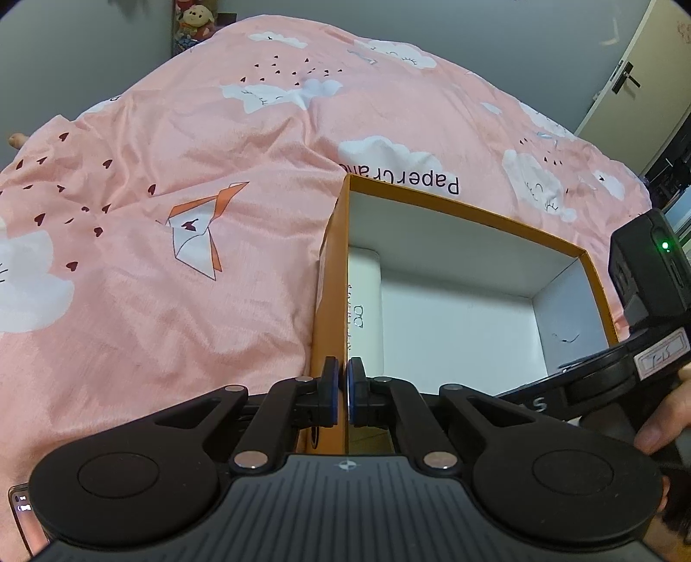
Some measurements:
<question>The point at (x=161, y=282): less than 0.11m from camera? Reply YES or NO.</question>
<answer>NO</answer>
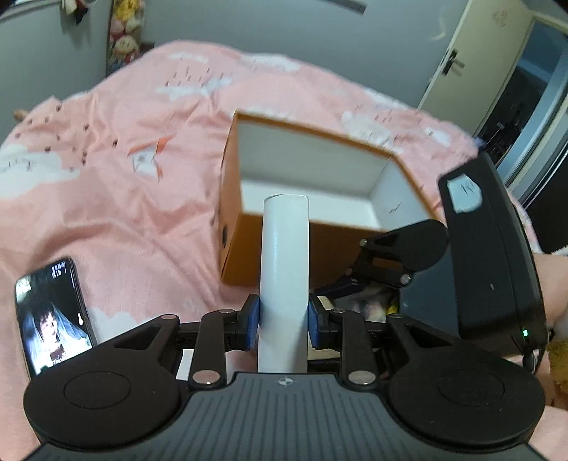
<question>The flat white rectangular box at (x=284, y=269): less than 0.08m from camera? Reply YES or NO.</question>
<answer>NO</answer>
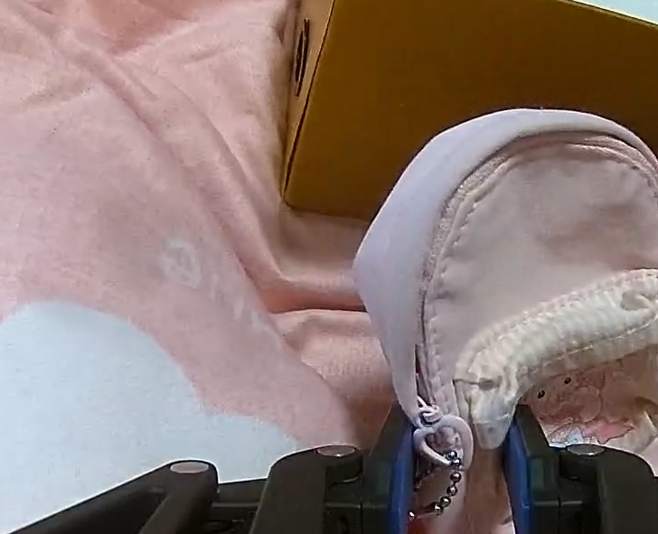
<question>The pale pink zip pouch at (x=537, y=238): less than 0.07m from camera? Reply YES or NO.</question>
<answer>NO</answer>
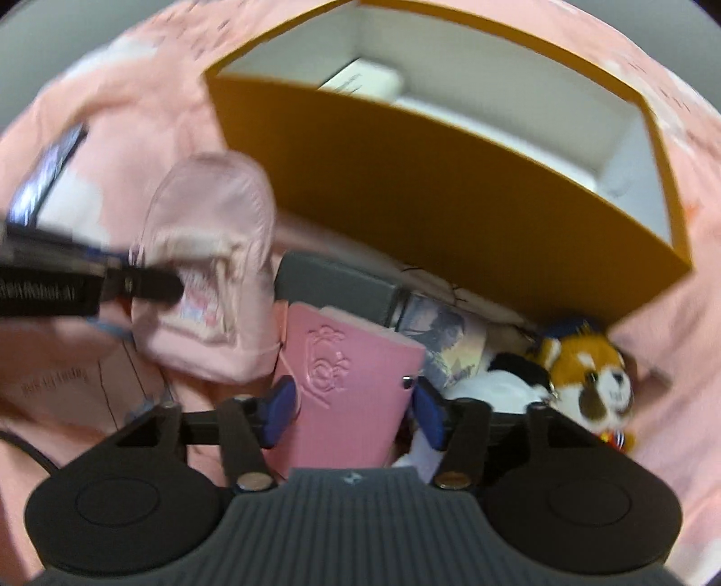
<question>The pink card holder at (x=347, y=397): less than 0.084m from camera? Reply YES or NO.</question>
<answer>NO</answer>
